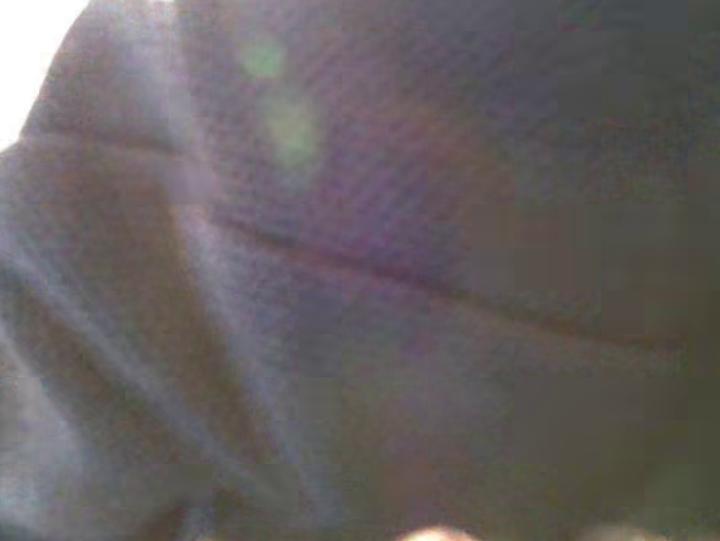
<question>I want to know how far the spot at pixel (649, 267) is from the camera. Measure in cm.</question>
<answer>7.5</answer>
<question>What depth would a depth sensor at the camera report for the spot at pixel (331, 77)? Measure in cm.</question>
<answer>6.8</answer>
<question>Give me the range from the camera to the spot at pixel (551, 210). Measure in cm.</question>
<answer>7.2</answer>
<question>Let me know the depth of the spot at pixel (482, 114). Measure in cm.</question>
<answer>6.9</answer>
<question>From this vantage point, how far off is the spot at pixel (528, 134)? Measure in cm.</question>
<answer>6.9</answer>
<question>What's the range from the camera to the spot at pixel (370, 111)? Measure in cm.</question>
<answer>6.8</answer>
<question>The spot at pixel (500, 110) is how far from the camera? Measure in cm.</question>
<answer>6.9</answer>
